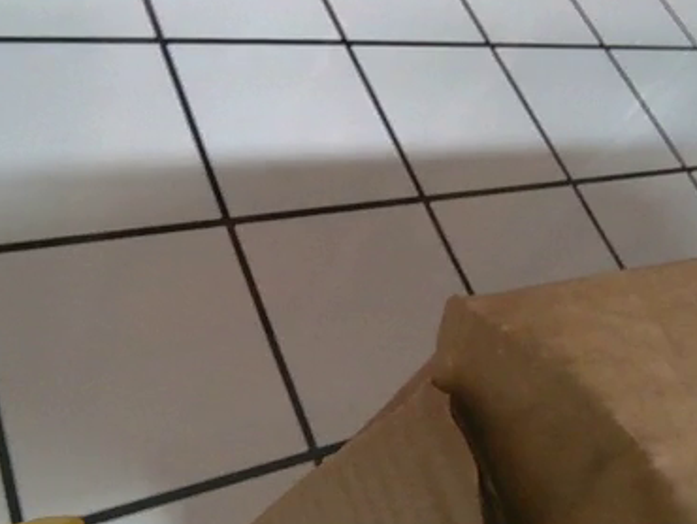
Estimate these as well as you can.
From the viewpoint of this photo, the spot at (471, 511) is 94 millimeters away.
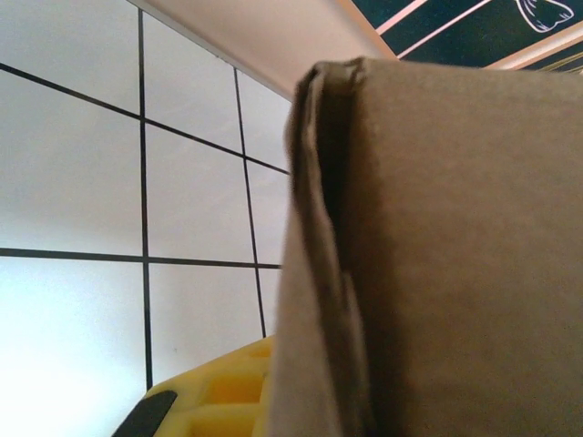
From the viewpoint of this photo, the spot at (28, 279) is 173 millimeters away.
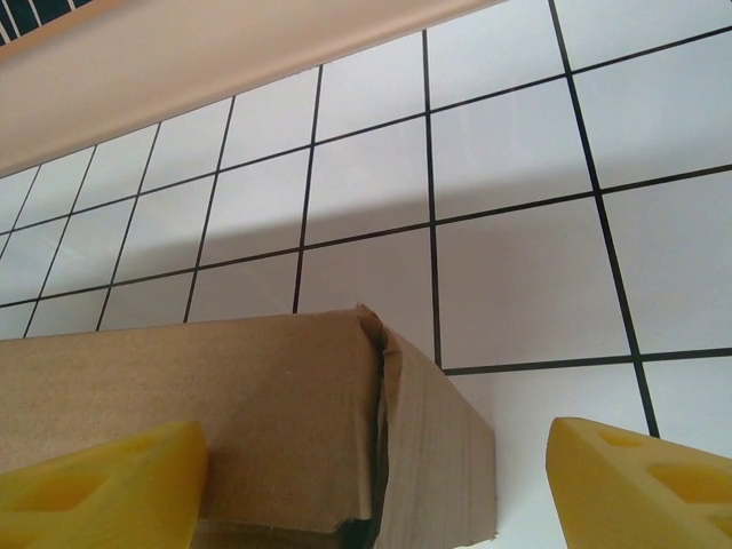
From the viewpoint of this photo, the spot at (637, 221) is 249 millimeters away.
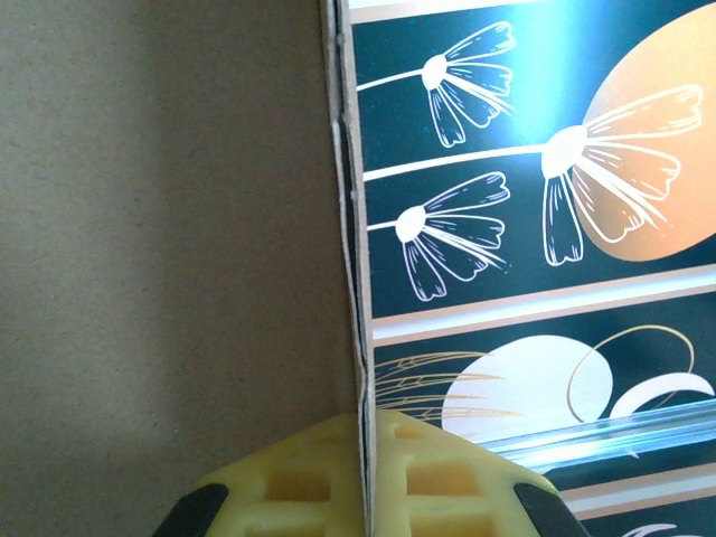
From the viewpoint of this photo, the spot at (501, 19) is 382 millimeters away.
